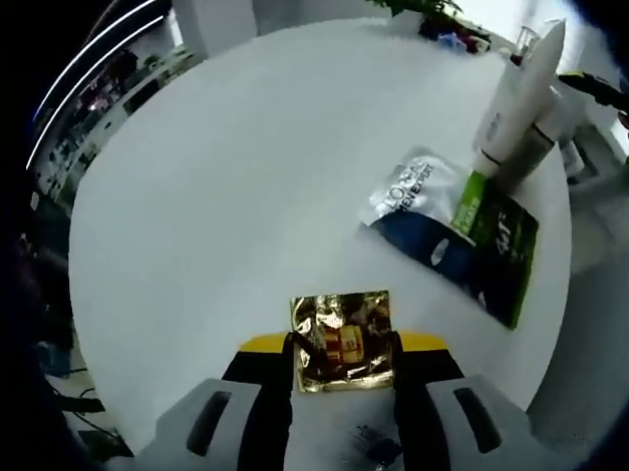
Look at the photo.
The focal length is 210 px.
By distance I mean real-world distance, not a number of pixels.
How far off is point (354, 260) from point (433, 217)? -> 7.1 cm.
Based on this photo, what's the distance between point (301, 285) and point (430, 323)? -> 9.1 cm.
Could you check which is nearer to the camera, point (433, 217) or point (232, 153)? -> Point (433, 217).
